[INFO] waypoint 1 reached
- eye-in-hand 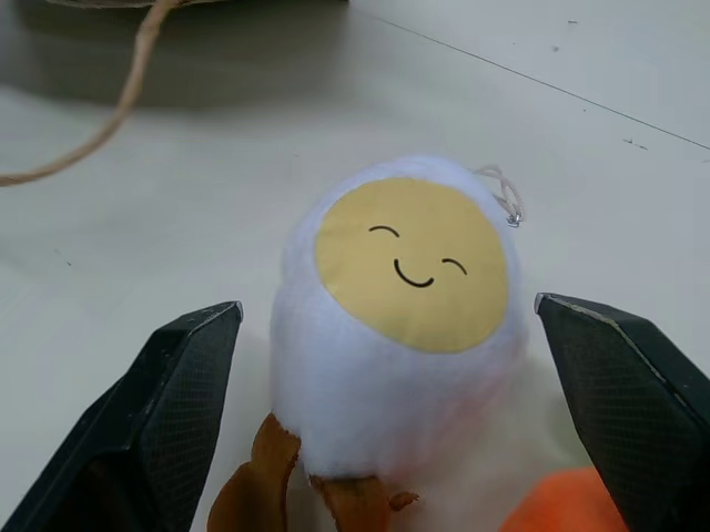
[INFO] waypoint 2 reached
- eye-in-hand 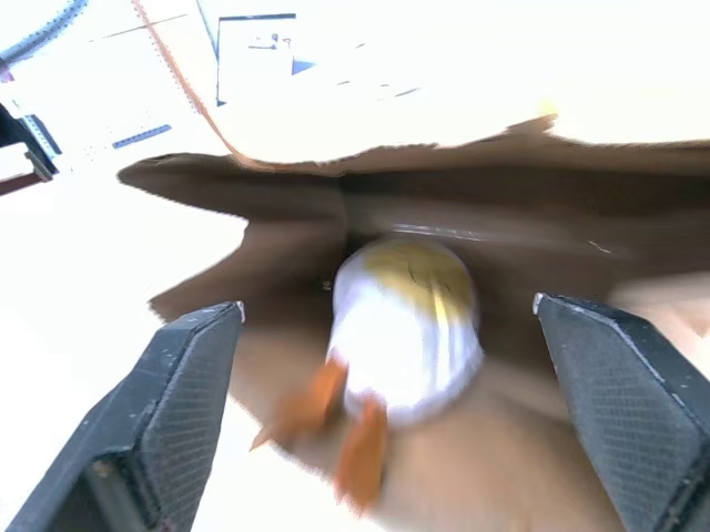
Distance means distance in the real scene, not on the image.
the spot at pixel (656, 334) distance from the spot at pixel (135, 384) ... 8 cm
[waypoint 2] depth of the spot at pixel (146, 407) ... 6 cm
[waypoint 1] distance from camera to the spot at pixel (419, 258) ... 10 cm
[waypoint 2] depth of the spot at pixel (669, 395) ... 6 cm
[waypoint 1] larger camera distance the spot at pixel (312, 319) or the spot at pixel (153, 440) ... The spot at pixel (312, 319)
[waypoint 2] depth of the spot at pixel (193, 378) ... 7 cm
